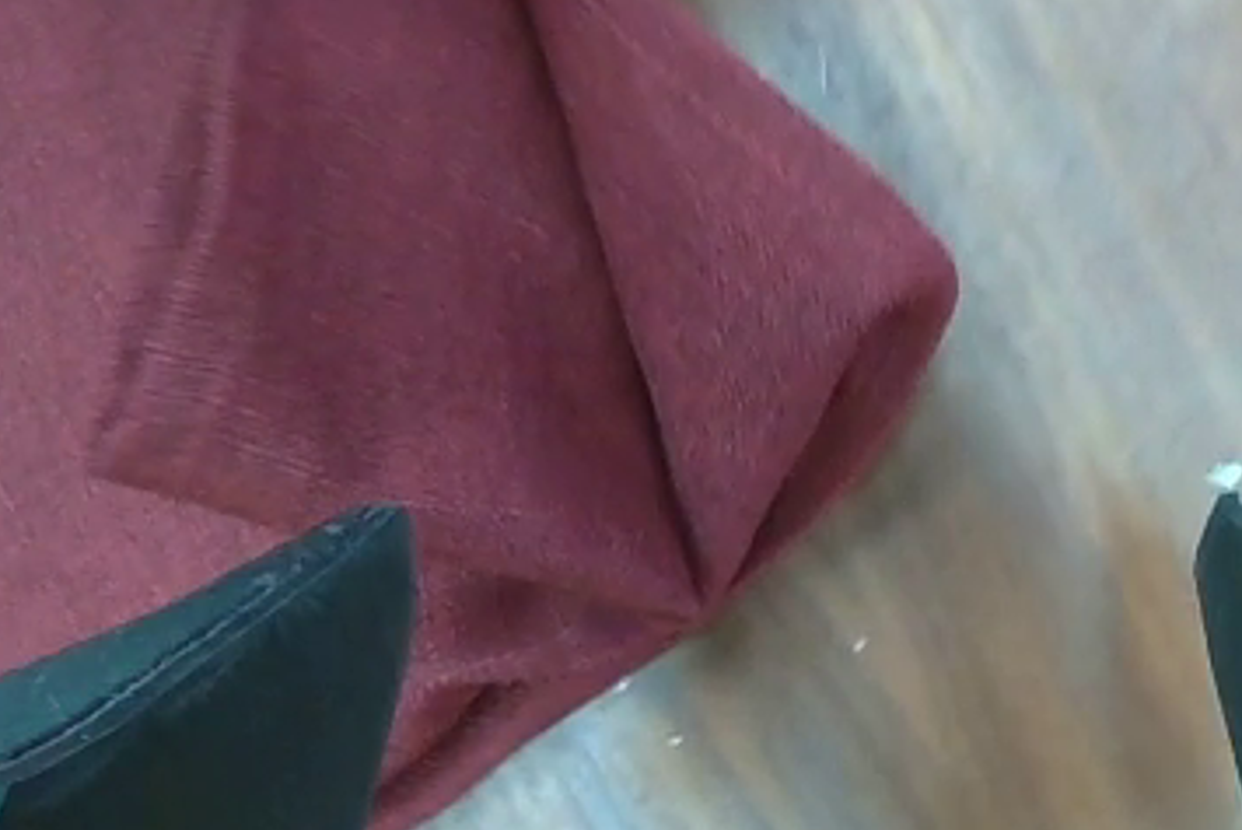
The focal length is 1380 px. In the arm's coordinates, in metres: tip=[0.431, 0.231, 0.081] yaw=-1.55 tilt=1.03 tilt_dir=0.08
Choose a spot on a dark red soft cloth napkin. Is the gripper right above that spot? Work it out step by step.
Dark red soft cloth napkin: pixel (183, 162)
Where the gripper would land: (849, 546)
Gap right in the picture ≈ -0.068 m
Gap up in the picture ≈ 0.041 m
Picture right, in the arm's axes = (cos(yaw), sin(yaw)) = (cos(-1.55), sin(-1.55)) = (0.021, -1.000)
Picture up, in the arm's axes = (-sin(yaw), cos(yaw)) = (1.000, 0.021)
Move = gap right × picture right + gap up × picture up = -0.068 × (0.021, -1.000) + 0.041 × (1.000, 0.021) = (0.040, 0.069) m
Goal = tip + move = (0.431, 0.231) + (0.040, 0.069) = (0.471, 0.300) m
Length of the move = √(0.040² + 0.069²) = 0.080 m
Lined up (within 0.02 m)? 0.080 ≥ 0.02, so no
